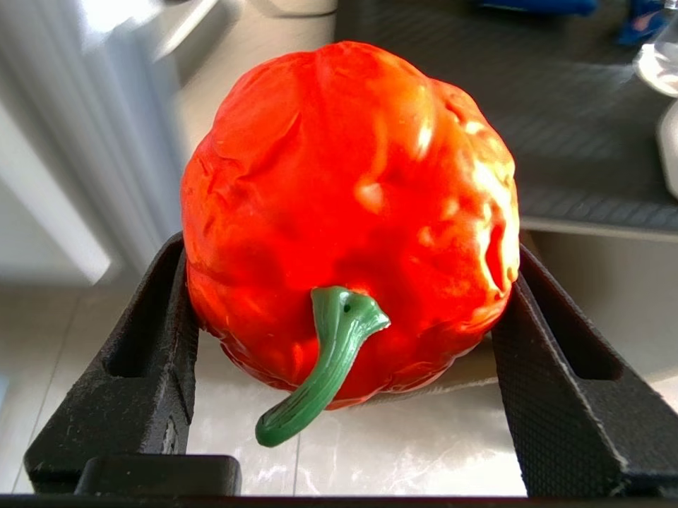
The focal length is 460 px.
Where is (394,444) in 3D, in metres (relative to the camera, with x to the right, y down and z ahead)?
(0.124, 0.435, 1.078)

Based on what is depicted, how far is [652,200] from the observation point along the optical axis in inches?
16.58

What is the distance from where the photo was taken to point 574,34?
513 millimetres

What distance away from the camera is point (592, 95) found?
1.548 ft

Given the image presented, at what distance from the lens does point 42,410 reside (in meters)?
1.045

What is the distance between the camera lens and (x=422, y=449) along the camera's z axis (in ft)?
3.578

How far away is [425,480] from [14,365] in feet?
3.368

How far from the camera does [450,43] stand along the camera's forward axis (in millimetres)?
483

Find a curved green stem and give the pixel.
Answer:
(324, 360)

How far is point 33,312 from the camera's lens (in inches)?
45.77

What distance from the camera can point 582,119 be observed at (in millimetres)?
455

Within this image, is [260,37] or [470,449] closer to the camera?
[260,37]

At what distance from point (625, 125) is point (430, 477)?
0.878 metres

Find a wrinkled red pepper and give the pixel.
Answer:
[352, 184]

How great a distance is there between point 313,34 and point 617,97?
0.320m

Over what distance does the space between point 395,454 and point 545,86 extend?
0.870 meters

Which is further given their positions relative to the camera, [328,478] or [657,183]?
[328,478]

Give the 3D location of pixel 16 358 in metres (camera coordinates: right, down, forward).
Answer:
(-0.809, 0.263, 1.102)

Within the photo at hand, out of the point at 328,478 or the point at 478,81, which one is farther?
the point at 328,478
